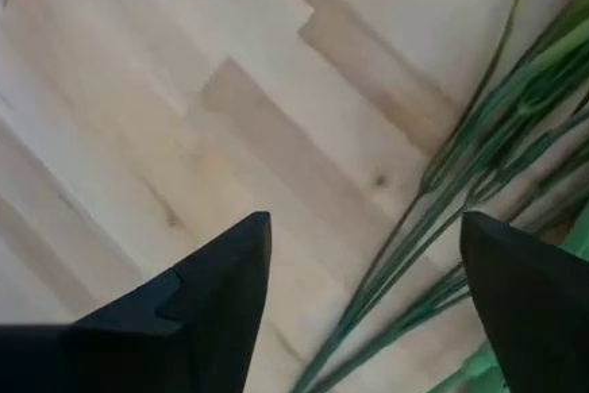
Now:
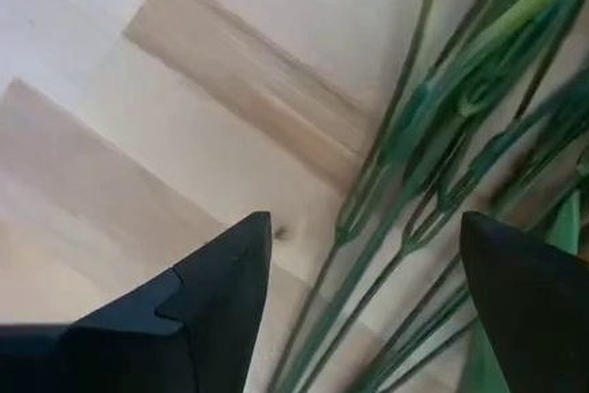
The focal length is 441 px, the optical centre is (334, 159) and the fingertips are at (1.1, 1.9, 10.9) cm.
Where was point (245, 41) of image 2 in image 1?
[377, 47]
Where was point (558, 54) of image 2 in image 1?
out of view
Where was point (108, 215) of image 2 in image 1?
[271, 153]
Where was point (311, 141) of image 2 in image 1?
[414, 121]
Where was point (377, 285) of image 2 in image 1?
[442, 229]
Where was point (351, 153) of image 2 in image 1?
[441, 132]
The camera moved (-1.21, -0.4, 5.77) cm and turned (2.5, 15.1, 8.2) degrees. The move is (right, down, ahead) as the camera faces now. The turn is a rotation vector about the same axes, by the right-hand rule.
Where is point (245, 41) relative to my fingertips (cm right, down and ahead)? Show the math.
In image 1: (377, 47)
Lens distortion: small
Corrected for the turn = (377, 47) rotated by (-2.5, -15.1, -8.2) degrees = (245, 69)
Shift in y = 69 - 41 = 28 px
Pixels from centre = 69 - 159 = -90 px
Depth = (focal length · move down - pixels from centre · move ahead) / shift = (441 · (-0.4) - (-90) · 5.77) / 28 = (-176.4 - (-519.3)) / 28 = 342.9 / 28 = 12.2 cm
Right of the camera = (x - centre x) · depth / focal length = (245 - 334) · 12.2 / 441 = -2.5 cm
Down from the camera = (y - centre y) · depth / focal length = (41 - 159) · 12.2 / 441 = -3.3 cm
Offset = (right, down, depth) - fingertips = (-2.5, -3.3, 12.2) - (1.1, 1.9, 10.9) = (-3.6, -5.2, 1.3) cm
Between the fingers? no
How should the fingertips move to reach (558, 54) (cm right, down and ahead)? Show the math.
In image 1: out of view, so can't triangulate
Estimated depth ≈ 12.4 cm
Right of the camera = (x - centre x) · depth / focal length = (558 - 334) · 12.4 / 441 = 6.3 cm
Down from the camera = (y - centre y) · depth / focal length = (54 - 159) · 12.4 / 441 = -3.0 cm
Offset = (right, down, depth) - fingertips = (6.3, -3.0, 12.4) - (1.1, 1.9, 10.9) = (5.2, -4.9, 1.5) cm
Between the fingers? no
